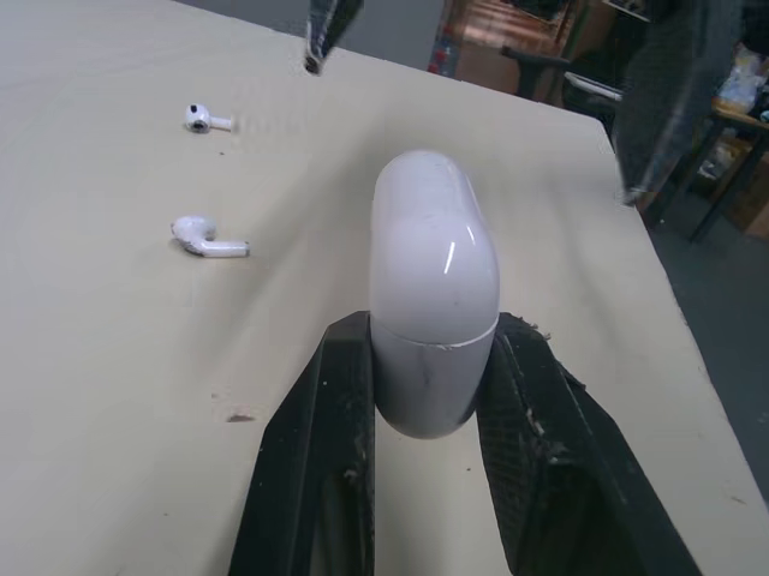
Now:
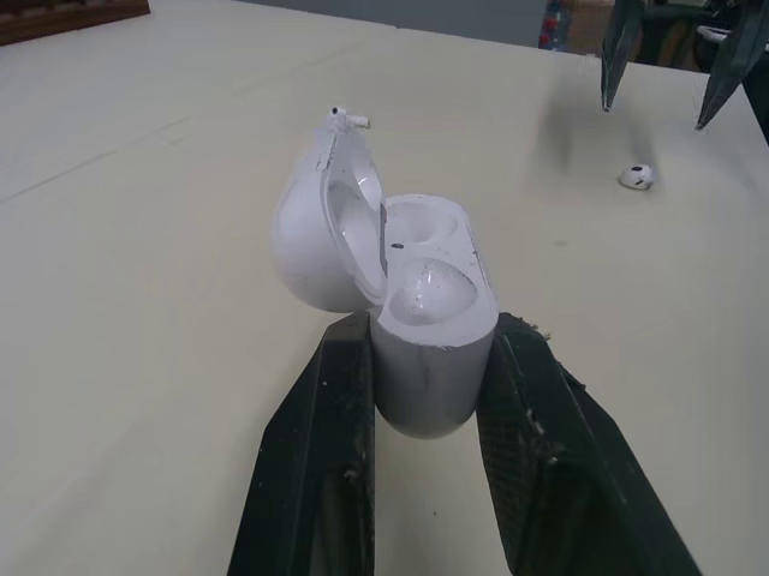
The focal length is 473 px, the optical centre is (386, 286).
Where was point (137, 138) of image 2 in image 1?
out of view
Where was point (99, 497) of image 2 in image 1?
out of view
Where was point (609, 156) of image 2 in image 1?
[486, 178]
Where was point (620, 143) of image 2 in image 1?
[496, 167]
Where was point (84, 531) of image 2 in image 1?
out of view
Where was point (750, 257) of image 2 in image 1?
[607, 277]
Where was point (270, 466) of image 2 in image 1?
on the gripper
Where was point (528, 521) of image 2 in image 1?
on the gripper
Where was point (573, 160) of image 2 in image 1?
hidden
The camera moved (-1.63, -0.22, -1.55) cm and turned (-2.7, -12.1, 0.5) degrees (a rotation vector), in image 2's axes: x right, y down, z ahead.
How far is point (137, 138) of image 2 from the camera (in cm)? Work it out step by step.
In image 1: out of view, so can't triangulate
Estimated depth ≈ 29.7 cm
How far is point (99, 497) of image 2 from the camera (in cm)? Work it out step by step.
In image 1: out of view, so can't triangulate
Estimated depth ≈ 12.4 cm
